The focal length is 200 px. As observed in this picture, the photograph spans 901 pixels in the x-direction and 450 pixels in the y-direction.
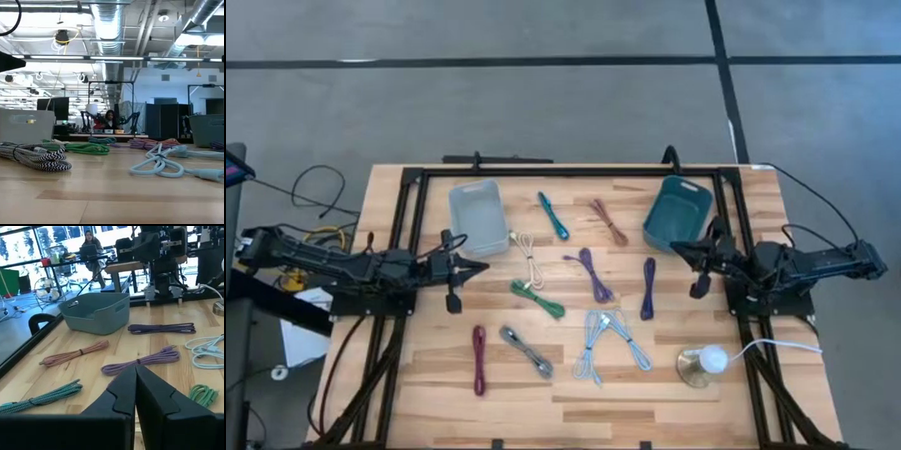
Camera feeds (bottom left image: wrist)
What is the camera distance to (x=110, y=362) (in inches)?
16.69

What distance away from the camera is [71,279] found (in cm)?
444.6

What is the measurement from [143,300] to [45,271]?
156.55 inches

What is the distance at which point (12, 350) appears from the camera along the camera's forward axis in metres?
2.658

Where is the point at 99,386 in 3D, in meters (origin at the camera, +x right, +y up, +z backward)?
(-0.022, -0.087, -0.360)

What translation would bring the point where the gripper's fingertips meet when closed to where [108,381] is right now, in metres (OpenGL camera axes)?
(-0.020, -0.060, -0.260)

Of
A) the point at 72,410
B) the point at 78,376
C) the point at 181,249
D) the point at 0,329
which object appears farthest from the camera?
the point at 0,329

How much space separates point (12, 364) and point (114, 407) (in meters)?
0.490

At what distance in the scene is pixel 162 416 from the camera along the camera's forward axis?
0.195 ft

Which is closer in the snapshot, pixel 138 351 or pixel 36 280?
pixel 138 351

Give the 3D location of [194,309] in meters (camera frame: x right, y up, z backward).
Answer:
(0.246, 0.084, -0.595)

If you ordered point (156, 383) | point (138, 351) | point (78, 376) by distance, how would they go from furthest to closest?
point (138, 351) > point (78, 376) > point (156, 383)

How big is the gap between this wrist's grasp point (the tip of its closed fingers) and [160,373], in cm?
26.5

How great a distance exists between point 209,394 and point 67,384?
0.755 ft

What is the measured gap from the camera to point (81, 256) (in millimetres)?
3687

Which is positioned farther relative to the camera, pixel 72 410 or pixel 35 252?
pixel 35 252

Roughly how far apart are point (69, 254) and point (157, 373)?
4041mm

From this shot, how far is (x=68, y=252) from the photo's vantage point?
4002mm

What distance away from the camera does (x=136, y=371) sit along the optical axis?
94mm

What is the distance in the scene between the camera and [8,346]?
278.6cm

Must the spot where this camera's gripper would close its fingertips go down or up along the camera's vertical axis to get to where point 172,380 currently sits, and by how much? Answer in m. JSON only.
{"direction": "down", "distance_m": 0.051}

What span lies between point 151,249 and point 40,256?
447.9cm

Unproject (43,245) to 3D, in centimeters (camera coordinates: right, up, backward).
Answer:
(-143.5, 193.2, -424.8)

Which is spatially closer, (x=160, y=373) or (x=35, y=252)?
(x=160, y=373)

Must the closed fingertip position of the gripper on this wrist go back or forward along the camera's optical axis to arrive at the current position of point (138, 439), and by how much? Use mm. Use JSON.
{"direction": "forward", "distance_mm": 120}

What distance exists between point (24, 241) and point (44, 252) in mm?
470

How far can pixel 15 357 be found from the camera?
506 mm
